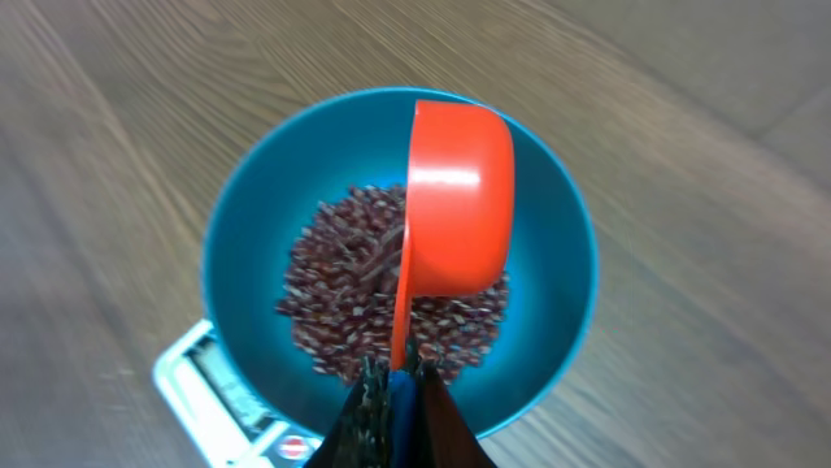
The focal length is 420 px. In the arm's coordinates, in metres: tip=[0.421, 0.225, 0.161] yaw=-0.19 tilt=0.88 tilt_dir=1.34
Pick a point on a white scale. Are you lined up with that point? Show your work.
White scale: at (240, 434)
Spot straight below the gripper: (401, 415)
Offset right in the picture ~ -0.086 m
Offset up in the picture ~ -0.012 m
Picture right, in the arm's axes = (cos(yaw), sin(yaw)) = (cos(-0.19), sin(-0.19)) = (0.982, -0.189)
Picture up, in the arm's axes = (-sin(yaw), cos(yaw)) = (0.189, 0.982)
Move = offset right * picture right + offset up * picture up = -0.086 * (0.982, -0.189) + (-0.012) * (0.189, 0.982) = (-0.087, 0.004) m
New position = tip + move = (0.421, 0.225) + (-0.087, 0.004) = (0.334, 0.229) m
Distance to move = sqrt((-0.087)**2 + 0.004**2) = 0.087 m
Lined up (within 0.02 m)? 0.087 >= 0.02, so no
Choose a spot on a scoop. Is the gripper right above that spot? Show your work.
Scoop: at (460, 167)
Spot straight below the gripper: (401, 415)
Offset right in the picture ~ 0.012 m
Offset up in the picture ~ 0.054 m
Picture right, in the arm's axes = (cos(yaw), sin(yaw)) = (cos(-0.19), sin(-0.19)) = (0.982, -0.189)
Picture up, in the arm's axes = (-sin(yaw), cos(yaw)) = (0.189, 0.982)
Move = offset right * picture right + offset up * picture up = 0.012 * (0.982, -0.189) + 0.054 * (0.189, 0.982) = (0.022, 0.051) m
New position = tip + move = (0.421, 0.225) + (0.022, 0.051) = (0.443, 0.276) m
Distance to move = sqrt(0.022**2 + 0.051**2) = 0.056 m
Lined up (within 0.02 m)? 0.056 >= 0.02, so no
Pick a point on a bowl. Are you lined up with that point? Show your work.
Bowl: at (335, 148)
Spot straight below the gripper: (401, 415)
Offset right in the picture ~ -0.040 m
Offset up in the picture ~ 0.132 m
Picture right, in the arm's axes = (cos(yaw), sin(yaw)) = (cos(-0.19), sin(-0.19)) = (0.982, -0.189)
Picture up, in the arm's axes = (-sin(yaw), cos(yaw)) = (0.189, 0.982)
Move = offset right * picture right + offset up * picture up = -0.040 * (0.982, -0.189) + 0.132 * (0.189, 0.982) = (-0.014, 0.137) m
New position = tip + move = (0.421, 0.225) + (-0.014, 0.137) = (0.407, 0.362) m
Distance to move = sqrt((-0.014)**2 + 0.137**2) = 0.138 m
Lined up (within 0.02 m)? 0.138 >= 0.02, so no
